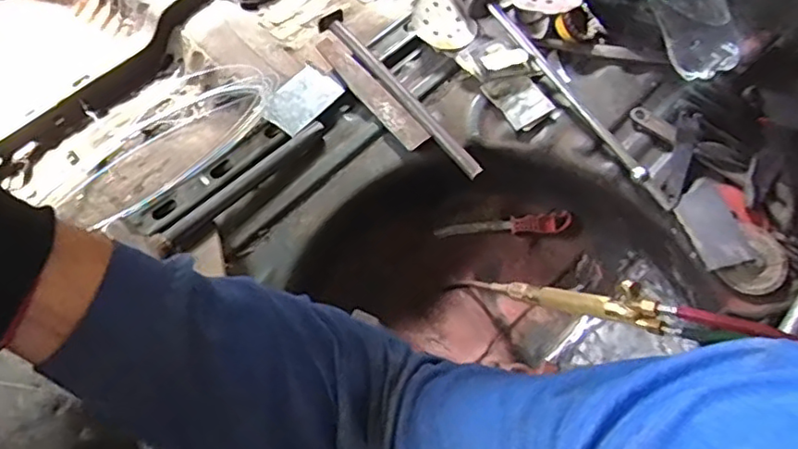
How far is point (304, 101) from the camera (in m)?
0.993
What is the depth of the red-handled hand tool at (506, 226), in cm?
101.2
